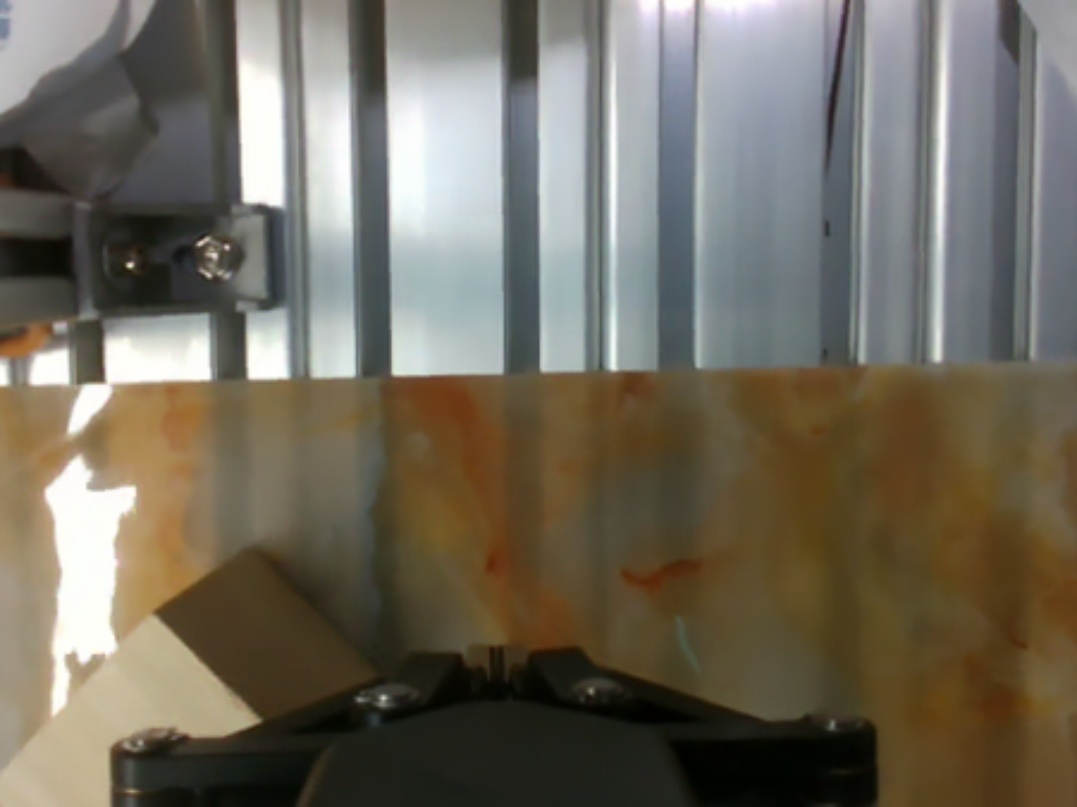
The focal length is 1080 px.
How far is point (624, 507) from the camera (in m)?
0.279
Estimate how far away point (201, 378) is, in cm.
29.2
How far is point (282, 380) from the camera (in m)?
0.289
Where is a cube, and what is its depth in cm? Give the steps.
Position in the image: (197, 679)
Edge pixels: (24, 748), (316, 612)
Size in the image = sqrt((316 - 24)^2 + (748 - 612)^2) = 322 px
Actual size: about 7.5 cm
Depth = focal length * actual size / size in the image = 1080 * 7.5 / 322 = 25.2 cm
